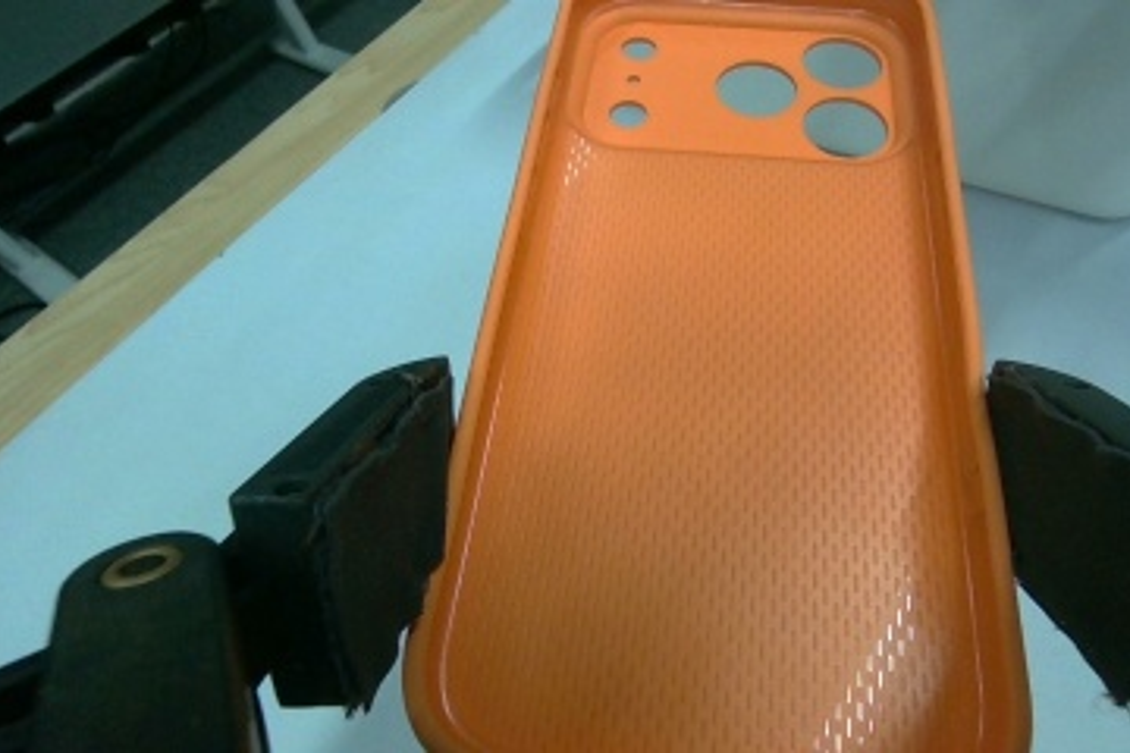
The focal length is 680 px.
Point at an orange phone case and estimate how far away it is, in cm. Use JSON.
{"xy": [726, 390], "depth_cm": 9.7}
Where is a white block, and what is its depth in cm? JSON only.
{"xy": [1122, 95], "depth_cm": 22.3}
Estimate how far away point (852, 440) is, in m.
0.093
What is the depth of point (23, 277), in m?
1.302
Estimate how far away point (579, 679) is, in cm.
8.0
